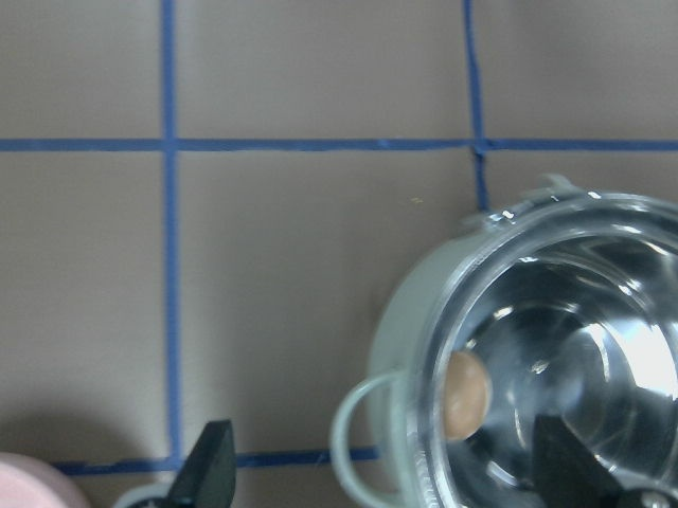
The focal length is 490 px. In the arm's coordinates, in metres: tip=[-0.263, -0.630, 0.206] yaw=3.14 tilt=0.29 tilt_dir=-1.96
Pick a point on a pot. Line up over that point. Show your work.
Pot: at (554, 293)
Where the gripper would land: (348, 396)
Error right in the image ≈ 0.157 m
Error up in the image ≈ 0.056 m
Image right, in the arm's axes = (cos(yaw), sin(yaw)) = (cos(3.14), sin(3.14)) = (-1.000, 0.002)
Image up, in the arm's axes = (-sin(yaw), cos(yaw)) = (-0.002, -1.000)
Move = error right × image right + error up × image up = 0.157 × (-1.000, 0.002) + 0.056 × (-0.002, -1.000) = (-0.157, -0.056) m
New position = tip + move = (-0.263, -0.630) + (-0.157, -0.056) = (-0.420, -0.686) m
Length of the move = √((-0.157)² + (-0.056)²) = 0.167 m
Lined up to begin with (within 0.02 m)? 0.167 ≥ 0.02, so no
